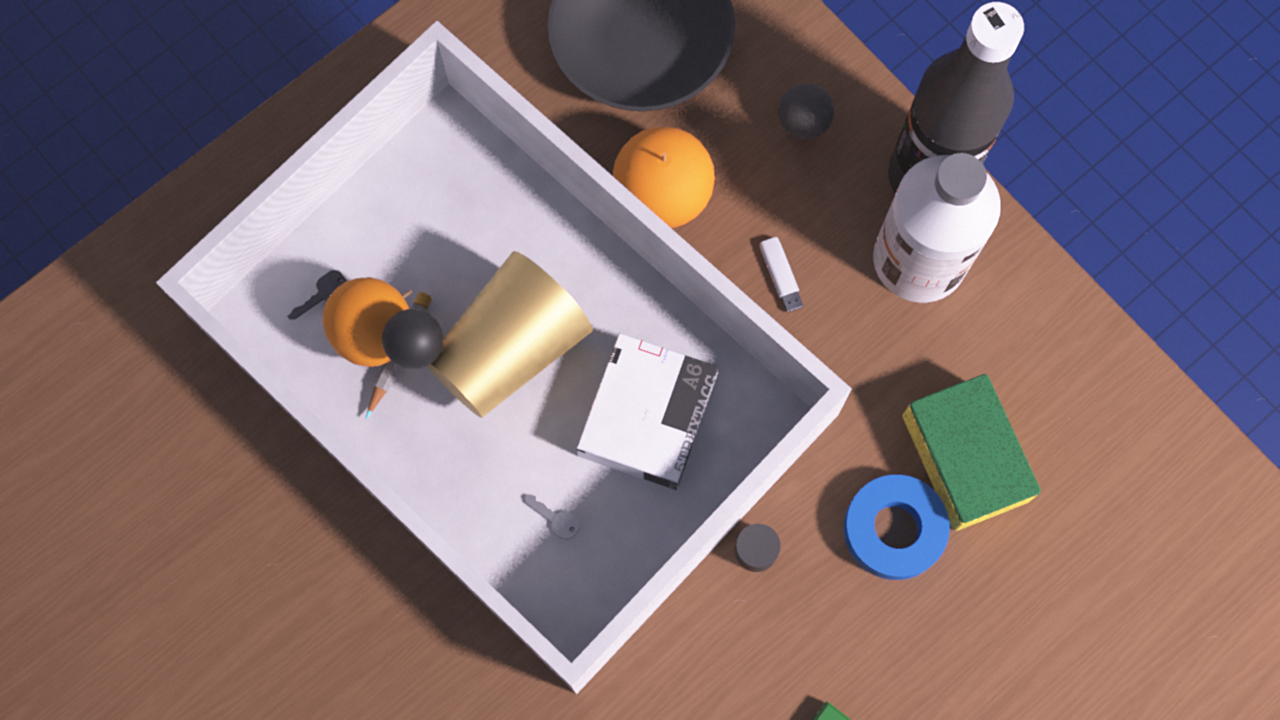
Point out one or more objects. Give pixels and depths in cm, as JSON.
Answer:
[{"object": "cup", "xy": [508, 335], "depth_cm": 105.9}]

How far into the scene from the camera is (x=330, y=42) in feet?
6.542

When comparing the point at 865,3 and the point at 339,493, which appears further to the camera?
the point at 865,3

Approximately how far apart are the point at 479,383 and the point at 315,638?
20.5cm

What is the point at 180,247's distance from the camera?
115.2 cm

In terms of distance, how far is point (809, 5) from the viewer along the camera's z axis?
1.200m

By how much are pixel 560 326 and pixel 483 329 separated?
51 millimetres

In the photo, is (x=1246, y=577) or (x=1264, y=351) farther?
(x=1264, y=351)

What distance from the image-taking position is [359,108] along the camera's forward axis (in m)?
1.098

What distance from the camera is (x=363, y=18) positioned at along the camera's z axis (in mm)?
2002

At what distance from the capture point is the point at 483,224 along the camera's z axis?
45.39 inches

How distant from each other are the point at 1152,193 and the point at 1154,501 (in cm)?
92.7

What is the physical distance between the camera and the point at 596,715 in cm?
106.7

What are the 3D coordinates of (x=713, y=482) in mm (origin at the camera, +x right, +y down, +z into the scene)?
(50, 83, 1104)

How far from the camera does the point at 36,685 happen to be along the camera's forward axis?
107.2 centimetres

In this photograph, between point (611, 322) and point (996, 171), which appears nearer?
point (611, 322)

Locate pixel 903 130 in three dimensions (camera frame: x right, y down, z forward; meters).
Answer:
(0.178, -0.155, 1.098)

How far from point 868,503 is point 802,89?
29.5 cm
